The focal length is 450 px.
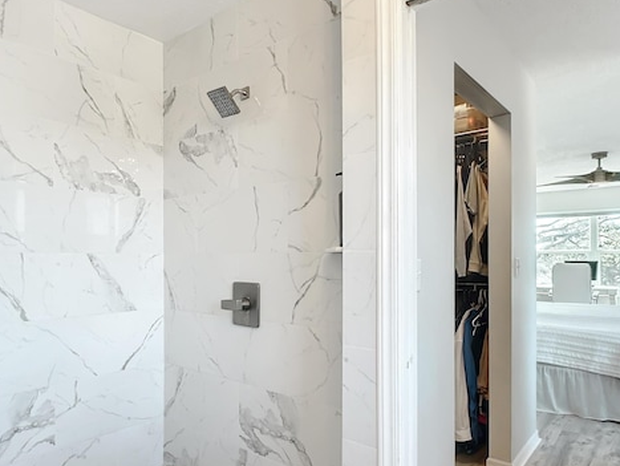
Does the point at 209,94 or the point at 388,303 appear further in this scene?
the point at 209,94

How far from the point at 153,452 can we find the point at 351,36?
2.12m

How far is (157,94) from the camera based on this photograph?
2352 mm

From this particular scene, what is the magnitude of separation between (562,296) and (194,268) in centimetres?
655

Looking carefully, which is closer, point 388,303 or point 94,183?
point 388,303

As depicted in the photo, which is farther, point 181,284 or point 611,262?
point 611,262

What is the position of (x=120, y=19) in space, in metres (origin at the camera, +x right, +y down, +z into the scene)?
(-0.92, -1.02, 2.14)

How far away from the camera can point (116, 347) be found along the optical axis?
209cm

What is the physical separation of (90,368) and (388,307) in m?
1.46

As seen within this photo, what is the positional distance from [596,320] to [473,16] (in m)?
3.38

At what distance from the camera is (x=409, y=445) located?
137 centimetres

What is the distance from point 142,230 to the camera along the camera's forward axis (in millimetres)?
2243

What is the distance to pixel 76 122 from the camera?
78.6 inches

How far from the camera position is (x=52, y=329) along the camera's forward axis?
1.85m

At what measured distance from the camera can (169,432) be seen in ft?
7.34

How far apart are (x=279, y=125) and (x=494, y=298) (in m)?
1.64

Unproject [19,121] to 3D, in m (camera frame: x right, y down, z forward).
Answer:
(-1.22, -0.47, 1.80)

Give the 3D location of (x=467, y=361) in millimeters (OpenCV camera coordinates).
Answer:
(962, 796, 2813)

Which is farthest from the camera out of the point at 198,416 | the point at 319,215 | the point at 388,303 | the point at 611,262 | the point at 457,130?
the point at 611,262

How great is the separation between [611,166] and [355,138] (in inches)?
245

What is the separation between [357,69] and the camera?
145 cm

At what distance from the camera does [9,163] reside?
5.78 ft

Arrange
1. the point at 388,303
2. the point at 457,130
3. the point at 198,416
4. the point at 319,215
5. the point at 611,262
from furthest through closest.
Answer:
1. the point at 611,262
2. the point at 457,130
3. the point at 198,416
4. the point at 319,215
5. the point at 388,303
